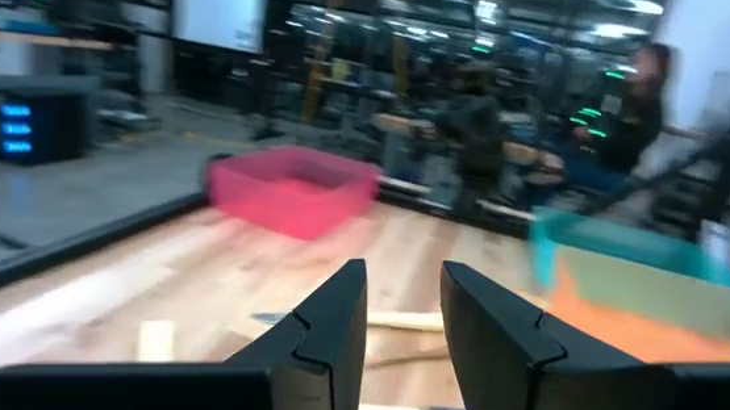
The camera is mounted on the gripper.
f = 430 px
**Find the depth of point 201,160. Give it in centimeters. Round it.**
356 centimeters

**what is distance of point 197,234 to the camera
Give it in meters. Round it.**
0.54 meters

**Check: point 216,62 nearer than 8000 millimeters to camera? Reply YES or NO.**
YES

